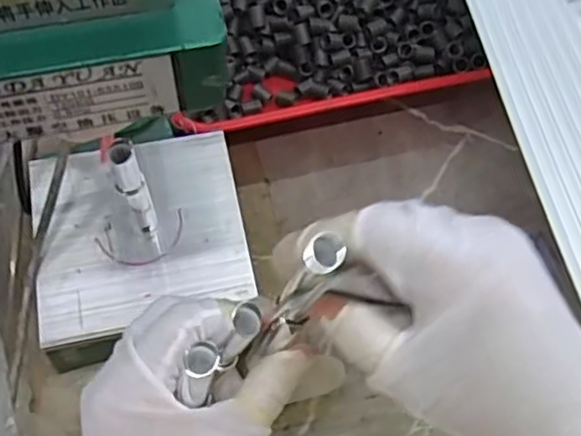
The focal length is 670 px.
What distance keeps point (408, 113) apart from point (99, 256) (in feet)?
0.820

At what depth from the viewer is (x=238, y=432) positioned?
0.271 metres

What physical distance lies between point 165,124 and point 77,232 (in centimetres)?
9.8

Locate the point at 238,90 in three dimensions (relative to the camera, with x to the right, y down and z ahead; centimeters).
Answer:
(-3.7, -9.2, 48.0)

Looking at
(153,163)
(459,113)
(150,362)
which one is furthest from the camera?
(459,113)

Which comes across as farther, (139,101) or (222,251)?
(222,251)

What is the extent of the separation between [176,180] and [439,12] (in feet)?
0.749

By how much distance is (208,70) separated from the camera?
207 millimetres

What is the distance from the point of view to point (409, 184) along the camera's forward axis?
47.4 centimetres

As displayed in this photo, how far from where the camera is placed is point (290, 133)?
1.598 ft

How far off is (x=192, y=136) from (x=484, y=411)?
0.873 feet

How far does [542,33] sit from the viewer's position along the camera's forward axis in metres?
0.438

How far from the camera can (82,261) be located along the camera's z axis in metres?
0.380

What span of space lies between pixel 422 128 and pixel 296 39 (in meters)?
0.113

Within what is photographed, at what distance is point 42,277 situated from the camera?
1.227 feet

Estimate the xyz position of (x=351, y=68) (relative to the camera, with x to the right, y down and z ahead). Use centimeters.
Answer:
(4.4, -10.9, 48.5)

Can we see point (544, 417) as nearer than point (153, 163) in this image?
Yes

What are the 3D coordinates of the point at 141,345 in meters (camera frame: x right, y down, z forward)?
(-0.060, 0.051, 0.270)

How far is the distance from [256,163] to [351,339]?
252 millimetres

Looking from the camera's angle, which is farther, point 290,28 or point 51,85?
point 290,28

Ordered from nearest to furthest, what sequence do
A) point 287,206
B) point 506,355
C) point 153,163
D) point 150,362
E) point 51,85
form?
point 51,85 < point 506,355 < point 150,362 < point 153,163 < point 287,206

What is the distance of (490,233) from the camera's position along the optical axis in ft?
0.768

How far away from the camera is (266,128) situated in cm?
48.3
